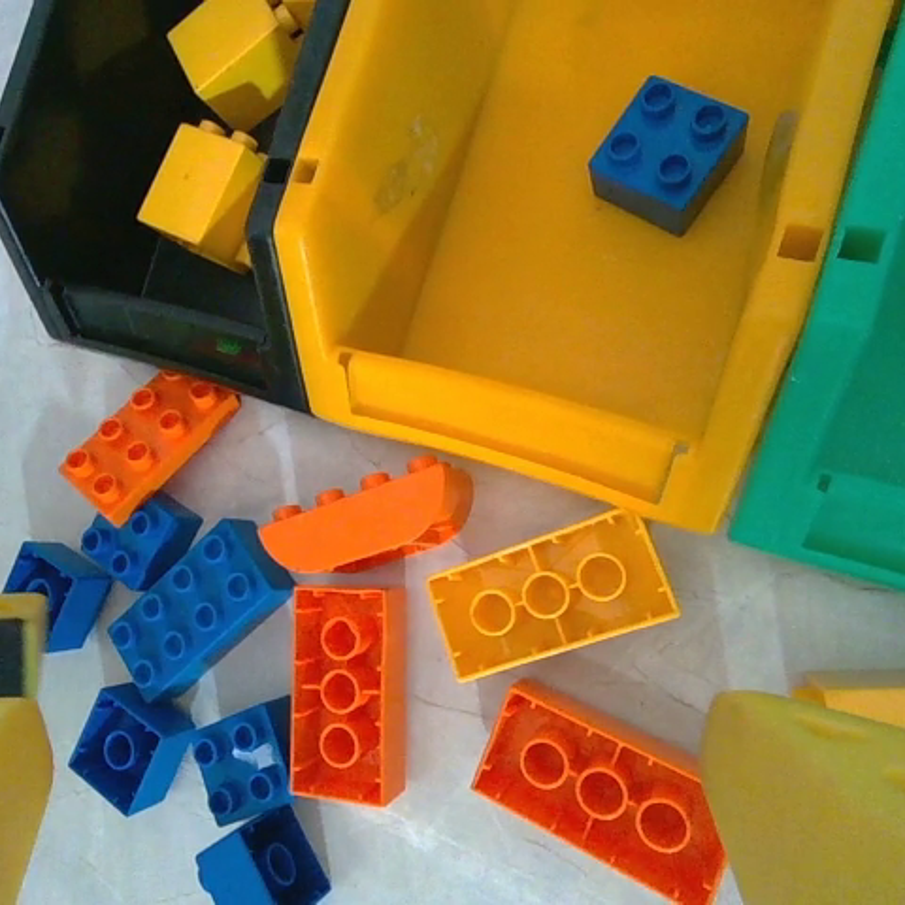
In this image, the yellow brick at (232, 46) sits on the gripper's left.
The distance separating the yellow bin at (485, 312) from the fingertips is 18 centimetres.
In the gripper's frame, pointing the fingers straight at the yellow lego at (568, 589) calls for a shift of 6 centimetres to the right and 5 centimetres down.
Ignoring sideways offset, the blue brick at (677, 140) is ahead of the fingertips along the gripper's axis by 16 centimetres.
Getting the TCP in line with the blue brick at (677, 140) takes 9 centimetres to the right and 6 centimetres up.
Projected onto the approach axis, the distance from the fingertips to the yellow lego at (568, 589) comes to 10 centimetres.
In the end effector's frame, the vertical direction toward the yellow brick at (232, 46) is up.
